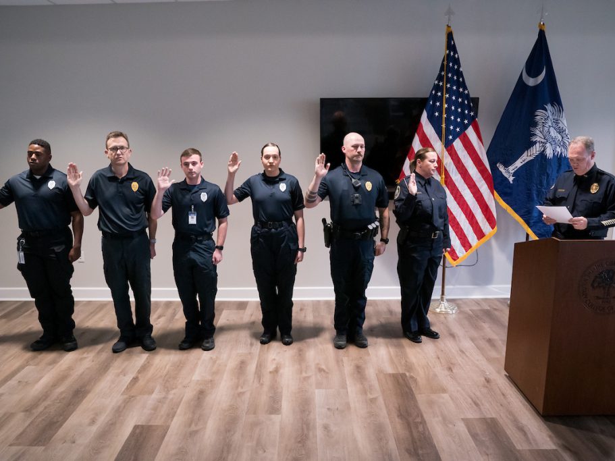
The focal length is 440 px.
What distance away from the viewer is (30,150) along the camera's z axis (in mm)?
3122

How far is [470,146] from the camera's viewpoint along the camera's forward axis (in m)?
4.06

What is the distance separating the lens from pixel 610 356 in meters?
2.42

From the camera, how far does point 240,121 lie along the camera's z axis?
4.34 metres

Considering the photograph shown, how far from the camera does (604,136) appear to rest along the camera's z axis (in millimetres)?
4354

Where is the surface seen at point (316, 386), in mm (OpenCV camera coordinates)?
(56, 1014, 2878)

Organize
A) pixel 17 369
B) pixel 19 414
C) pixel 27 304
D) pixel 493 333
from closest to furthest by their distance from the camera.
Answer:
pixel 19 414 < pixel 17 369 < pixel 493 333 < pixel 27 304

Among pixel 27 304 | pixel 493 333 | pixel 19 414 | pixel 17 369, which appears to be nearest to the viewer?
pixel 19 414

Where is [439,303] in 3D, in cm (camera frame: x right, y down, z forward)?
(131, 72, 441)

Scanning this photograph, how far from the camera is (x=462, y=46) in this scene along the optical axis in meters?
4.25

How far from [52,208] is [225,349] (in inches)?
64.8

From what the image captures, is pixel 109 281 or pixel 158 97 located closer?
pixel 109 281

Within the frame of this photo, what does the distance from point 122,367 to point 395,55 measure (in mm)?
3585

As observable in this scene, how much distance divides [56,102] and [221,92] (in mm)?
1627

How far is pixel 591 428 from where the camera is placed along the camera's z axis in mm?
2405

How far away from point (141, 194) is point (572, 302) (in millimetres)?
2829

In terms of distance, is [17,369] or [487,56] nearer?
[17,369]

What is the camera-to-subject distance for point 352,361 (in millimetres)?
3227

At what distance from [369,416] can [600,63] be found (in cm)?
400

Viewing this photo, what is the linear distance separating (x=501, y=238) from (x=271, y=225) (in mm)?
2606

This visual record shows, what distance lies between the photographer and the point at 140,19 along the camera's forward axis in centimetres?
418

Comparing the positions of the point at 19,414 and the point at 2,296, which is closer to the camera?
the point at 19,414

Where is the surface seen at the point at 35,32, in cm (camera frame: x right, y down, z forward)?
(-260, -190, 420)
